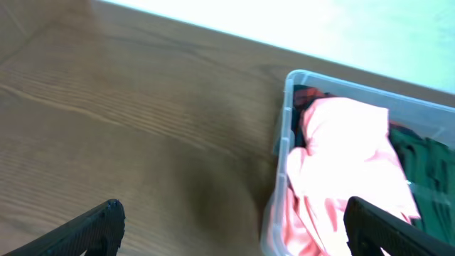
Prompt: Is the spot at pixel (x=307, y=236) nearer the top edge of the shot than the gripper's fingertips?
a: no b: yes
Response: a

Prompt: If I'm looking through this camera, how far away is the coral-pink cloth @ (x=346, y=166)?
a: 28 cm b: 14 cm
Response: a

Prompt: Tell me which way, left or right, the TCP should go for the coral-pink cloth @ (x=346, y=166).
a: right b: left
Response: a

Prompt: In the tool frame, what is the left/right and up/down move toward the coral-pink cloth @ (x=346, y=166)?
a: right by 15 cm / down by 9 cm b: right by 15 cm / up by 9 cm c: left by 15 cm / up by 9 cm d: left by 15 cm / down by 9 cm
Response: a

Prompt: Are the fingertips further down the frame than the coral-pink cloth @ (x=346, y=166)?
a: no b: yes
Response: b

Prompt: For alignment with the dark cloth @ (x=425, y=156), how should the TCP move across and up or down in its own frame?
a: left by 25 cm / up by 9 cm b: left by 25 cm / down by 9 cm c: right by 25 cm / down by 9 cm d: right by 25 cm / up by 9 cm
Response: c

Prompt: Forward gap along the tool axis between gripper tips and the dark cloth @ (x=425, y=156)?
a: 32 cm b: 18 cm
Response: b

